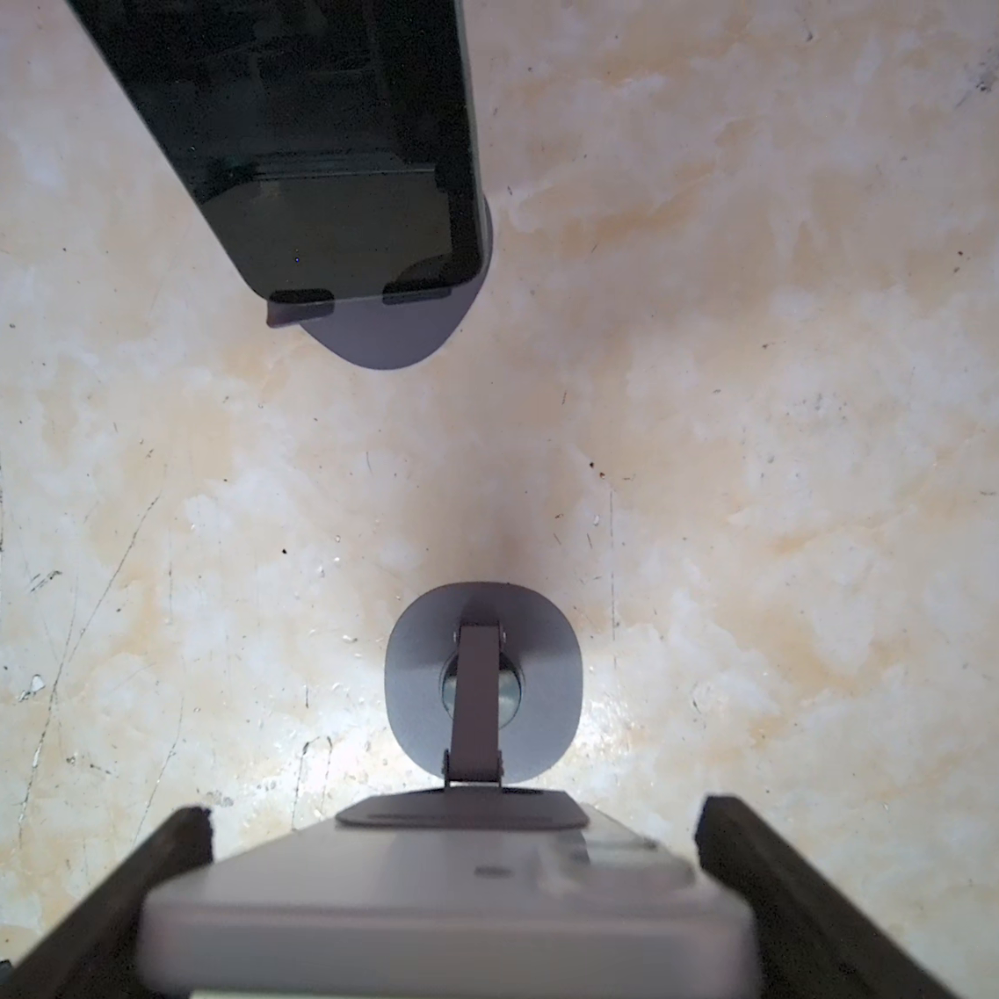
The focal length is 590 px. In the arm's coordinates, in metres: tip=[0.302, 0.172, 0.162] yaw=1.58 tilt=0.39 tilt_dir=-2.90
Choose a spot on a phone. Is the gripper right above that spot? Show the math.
Phone: at (302, 104)
Where the gripper would land: (485, 619)
Error right in the image: about -0.035 m
Error up in the image: about 0.128 m
Image right, in the arm's axes = (cos(yaw), sin(yaw)) = (cos(1.58), sin(1.58)) = (-0.009, 1.000)
Image up, in the arm's axes = (-sin(yaw), cos(yaw)) = (-1.000, -0.009)
Move = error right * image right + error up * image up = -0.035 * (-0.009, 1.000) + 0.128 * (-1.000, -0.009) = (-0.128, -0.036) m
Goal = tip + move = (0.302, 0.172) + (-0.128, -0.036) = (0.174, 0.136) m
Length of the move = sqrt((-0.128)^2 + (-0.036)^2) = 0.133 m
Lined up (within 0.02 m)? 0.133 >= 0.02, so no
